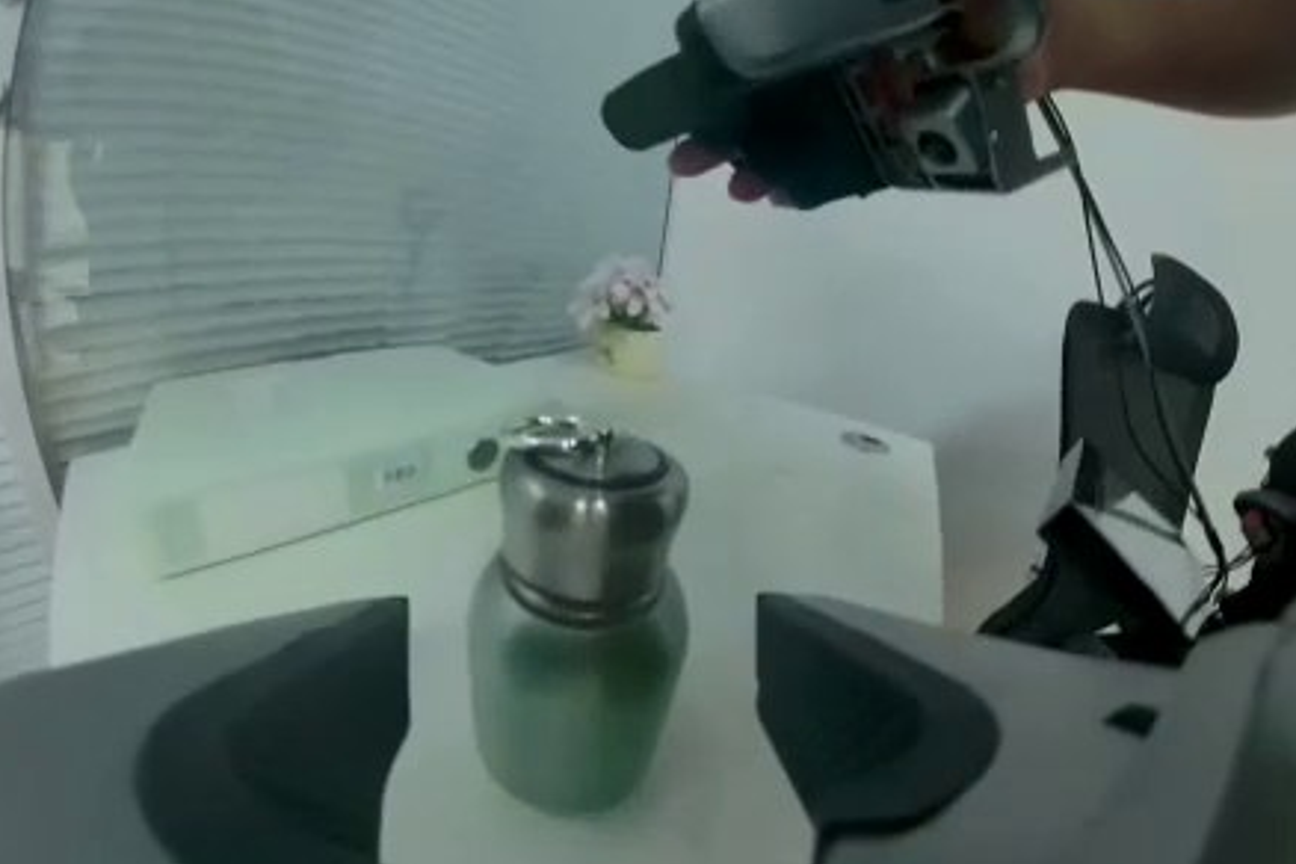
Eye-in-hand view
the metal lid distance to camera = 4 in
